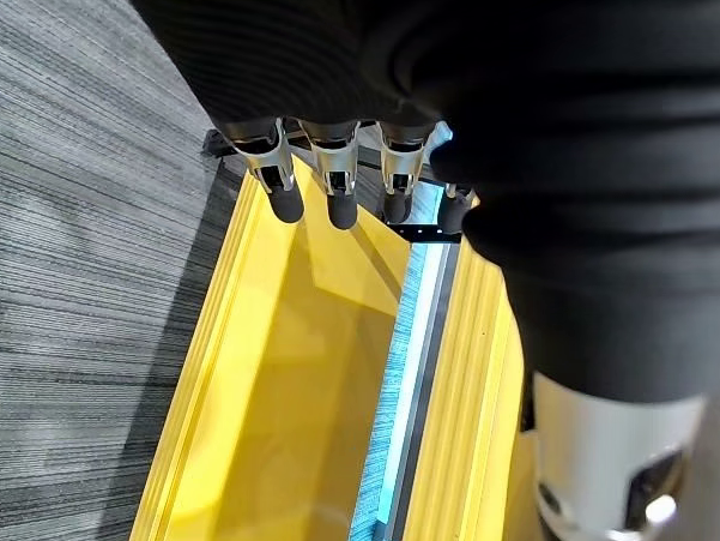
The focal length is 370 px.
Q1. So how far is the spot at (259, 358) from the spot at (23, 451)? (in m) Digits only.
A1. 0.32

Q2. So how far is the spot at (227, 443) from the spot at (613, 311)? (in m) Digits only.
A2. 0.47

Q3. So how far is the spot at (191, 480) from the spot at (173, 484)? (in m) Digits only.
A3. 0.02

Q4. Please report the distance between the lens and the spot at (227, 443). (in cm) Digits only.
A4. 43

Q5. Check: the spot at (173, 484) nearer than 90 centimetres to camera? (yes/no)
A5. yes

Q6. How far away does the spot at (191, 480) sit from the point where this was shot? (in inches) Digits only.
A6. 16

